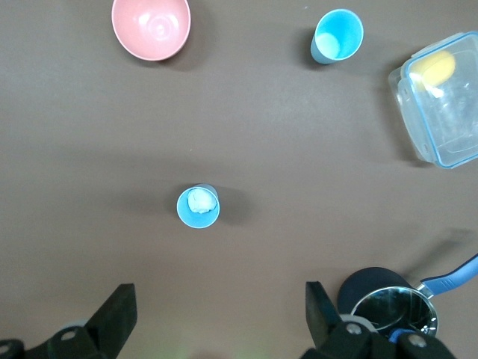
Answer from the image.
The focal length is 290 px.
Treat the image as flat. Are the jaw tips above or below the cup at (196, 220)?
Below
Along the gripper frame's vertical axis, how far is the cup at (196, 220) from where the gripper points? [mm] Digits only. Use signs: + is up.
-63
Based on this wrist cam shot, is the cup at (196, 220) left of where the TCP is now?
Yes
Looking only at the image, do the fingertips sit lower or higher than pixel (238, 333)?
Higher
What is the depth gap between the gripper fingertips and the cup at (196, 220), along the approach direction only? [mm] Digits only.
393
